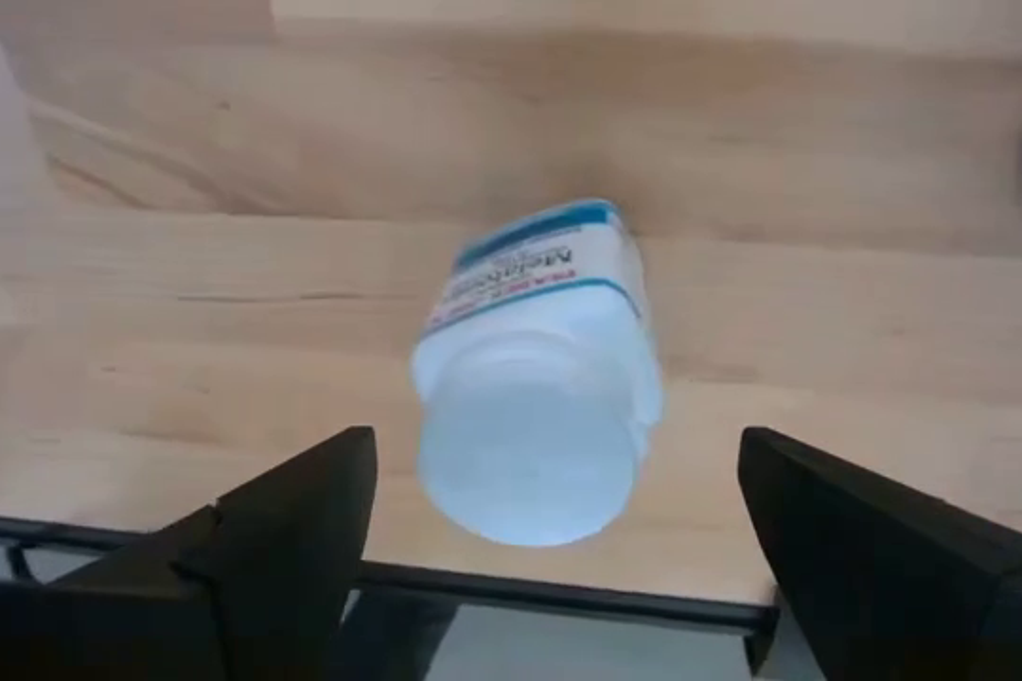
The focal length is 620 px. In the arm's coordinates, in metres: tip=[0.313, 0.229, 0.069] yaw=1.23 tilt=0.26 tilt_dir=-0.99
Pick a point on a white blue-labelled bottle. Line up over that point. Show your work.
White blue-labelled bottle: pixel (540, 369)
Spot straight below the gripper: (565, 448)
Offset right in the image ≈ -0.005 m
Offset up in the image ≈ 0.017 m
Image right, in the arm's axes = (cos(yaw), sin(yaw)) = (cos(1.23), sin(1.23)) = (0.334, 0.942)
Image up, in the arm's axes = (-sin(yaw), cos(yaw)) = (-0.942, 0.334)
Move = offset right * image right + offset up * image up = -0.005 * (0.334, 0.942) + 0.017 * (-0.942, 0.334) = (-0.018, 0.001) m
Goal = tip + move = (0.313, 0.229) + (-0.018, 0.001) = (0.295, 0.230) m
Length of the move = sqrt((-0.018)^2 + 0.001^2) = 0.018 m
Lined up to begin with (within 0.02 m)? 0.018 < 0.02, so yes
